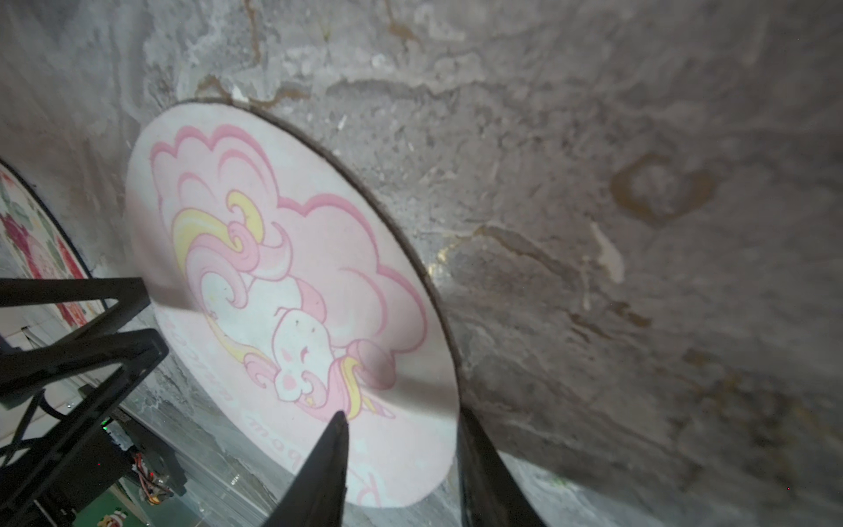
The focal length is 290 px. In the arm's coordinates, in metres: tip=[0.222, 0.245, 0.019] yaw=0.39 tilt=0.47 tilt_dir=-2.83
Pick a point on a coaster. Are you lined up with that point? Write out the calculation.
Coaster: pixel (297, 315)
Going straight down, the gripper lands at: (418, 409)
Offset right in the image ≈ -0.051 m
Offset up in the image ≈ 0.021 m
Image right, in the arm's axes = (cos(yaw), sin(yaw)) = (cos(0.39), sin(0.39)) = (0.925, 0.380)
Image up, in the arm's axes = (-sin(yaw), cos(yaw)) = (-0.380, 0.925)
Move = offset right * image right + offset up * image up = -0.051 * (0.925, 0.380) + 0.021 * (-0.380, 0.925) = (-0.055, 0.000) m
Goal = tip + move = (0.222, 0.245) + (-0.055, 0.000) = (0.167, 0.245) m
Length of the move = sqrt((-0.055)^2 + 0.000^2) = 0.055 m
Lined up (within 0.02 m)? 0.055 >= 0.02, so no
